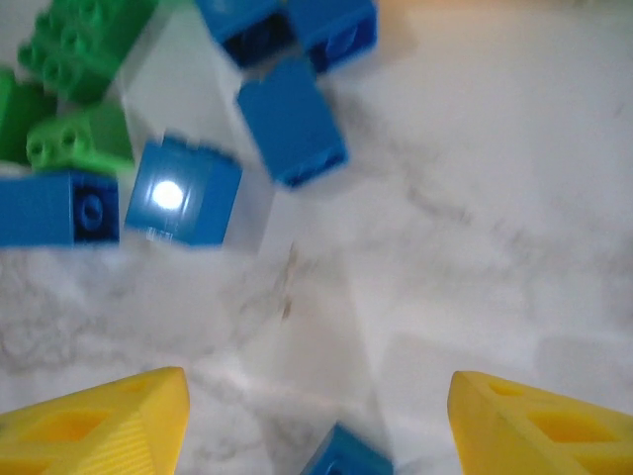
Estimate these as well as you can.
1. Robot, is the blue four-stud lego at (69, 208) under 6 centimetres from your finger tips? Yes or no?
No.
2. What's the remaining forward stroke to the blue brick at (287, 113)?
8.5 centimetres.
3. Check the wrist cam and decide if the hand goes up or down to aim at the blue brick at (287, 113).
Up.
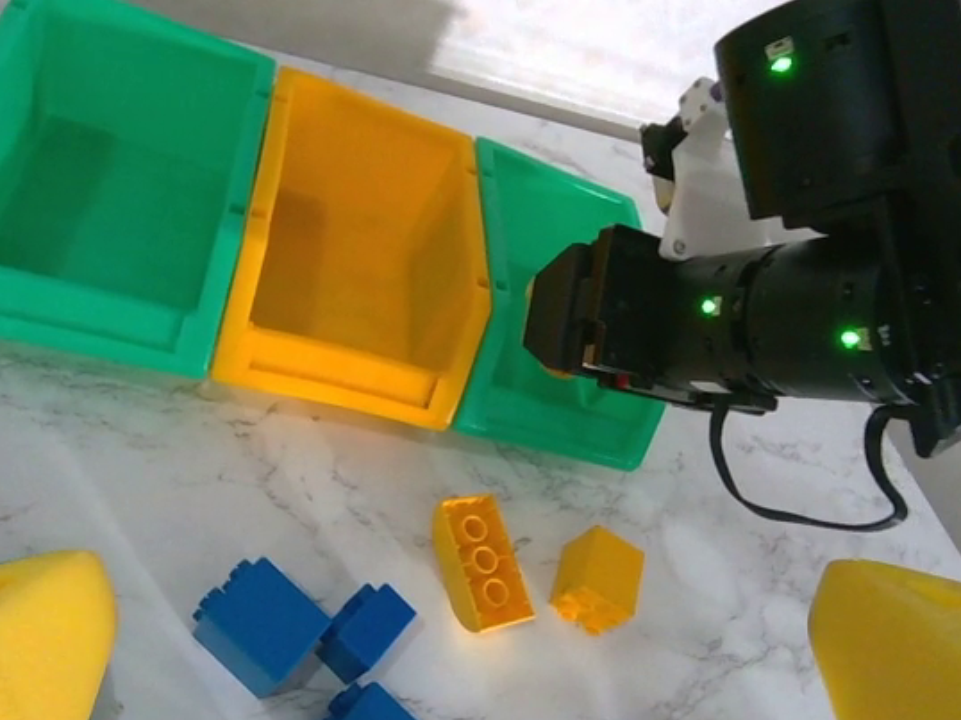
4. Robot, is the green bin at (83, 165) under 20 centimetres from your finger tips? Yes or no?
No.
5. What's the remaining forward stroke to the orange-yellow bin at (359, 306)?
31.0 centimetres.
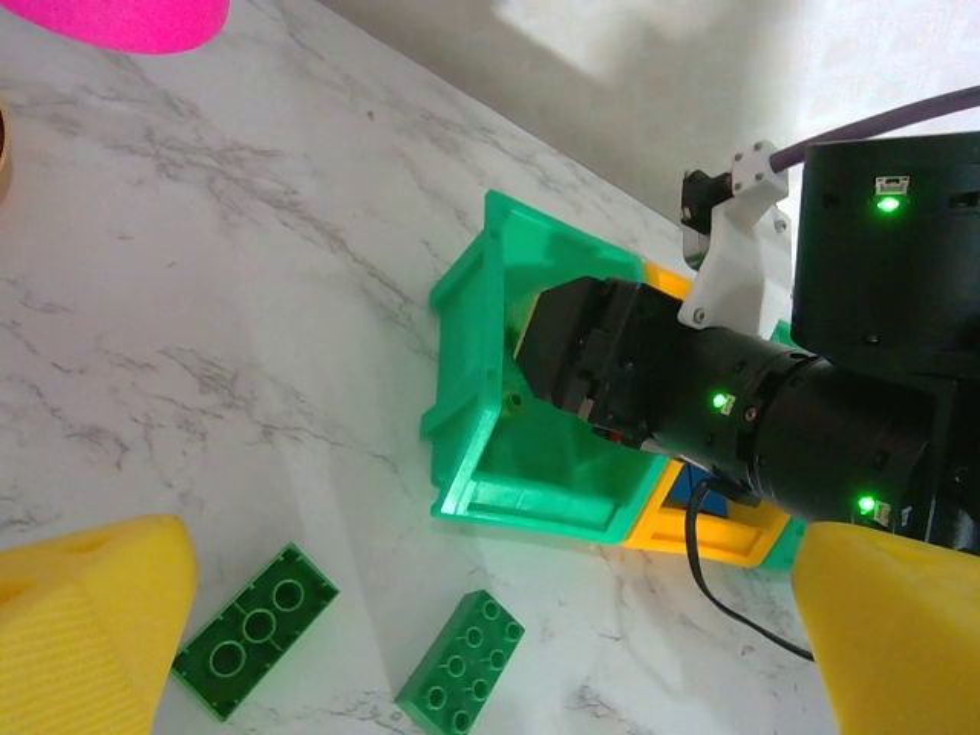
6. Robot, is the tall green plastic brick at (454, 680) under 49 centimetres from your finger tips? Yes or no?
Yes.
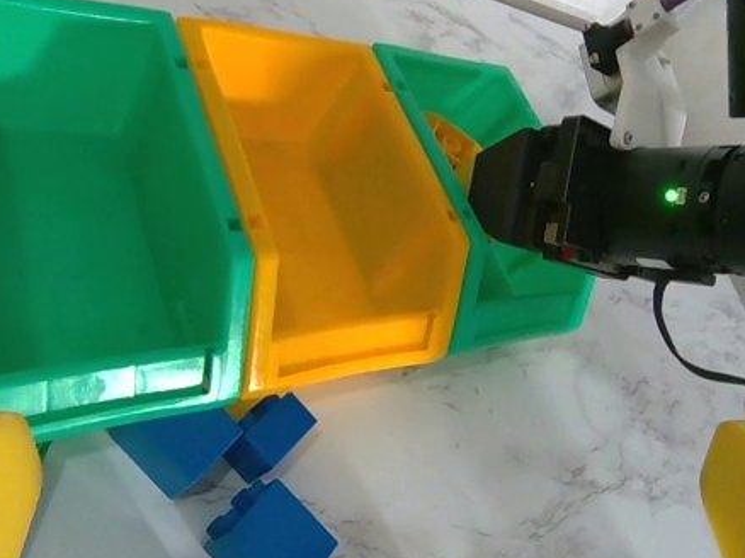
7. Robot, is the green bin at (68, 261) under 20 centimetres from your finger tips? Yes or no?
No.
